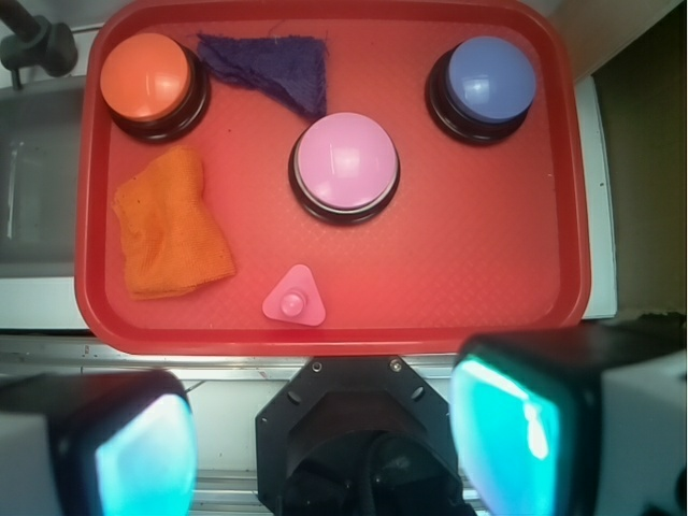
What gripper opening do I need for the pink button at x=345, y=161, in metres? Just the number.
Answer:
0.077
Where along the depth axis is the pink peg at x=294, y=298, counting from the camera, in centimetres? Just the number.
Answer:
26.8
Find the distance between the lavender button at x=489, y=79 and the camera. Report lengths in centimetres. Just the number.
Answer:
26.0
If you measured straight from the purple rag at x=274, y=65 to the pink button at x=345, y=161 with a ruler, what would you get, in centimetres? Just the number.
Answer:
10.3
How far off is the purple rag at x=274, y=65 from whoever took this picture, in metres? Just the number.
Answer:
0.275
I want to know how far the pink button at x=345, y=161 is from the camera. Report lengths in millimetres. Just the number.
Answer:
254
